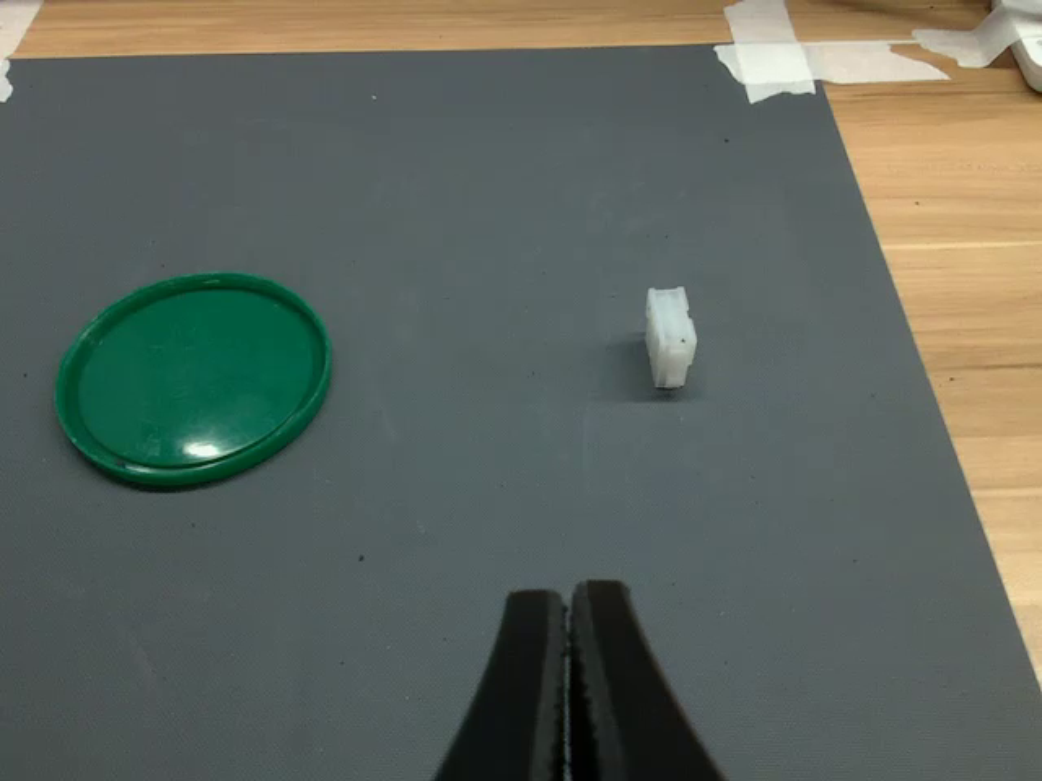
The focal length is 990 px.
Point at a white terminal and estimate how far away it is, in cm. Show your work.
Location: (671, 340)
Endpoints: (670, 290), (670, 388)
Apparent span = 388 − 290 = 98 px
True span ≈ 3.2 cm
Distance = focal length × true span ÷ apparent span = 990 × 3.2 ÷ 98 = 32.3 cm
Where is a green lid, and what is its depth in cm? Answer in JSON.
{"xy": [201, 373], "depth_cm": 33.2}
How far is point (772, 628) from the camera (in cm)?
27.8
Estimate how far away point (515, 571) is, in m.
0.289
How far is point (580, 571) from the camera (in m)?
0.289
